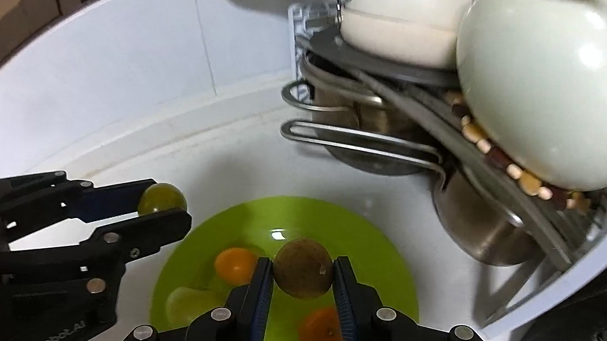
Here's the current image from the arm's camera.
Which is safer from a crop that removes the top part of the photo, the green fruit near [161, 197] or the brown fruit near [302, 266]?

the brown fruit

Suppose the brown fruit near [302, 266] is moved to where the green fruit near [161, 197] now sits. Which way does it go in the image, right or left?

left

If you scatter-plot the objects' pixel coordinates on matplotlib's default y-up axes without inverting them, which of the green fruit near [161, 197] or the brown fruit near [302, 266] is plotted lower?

the green fruit

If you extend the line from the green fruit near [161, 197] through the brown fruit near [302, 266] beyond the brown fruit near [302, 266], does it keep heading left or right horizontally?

right

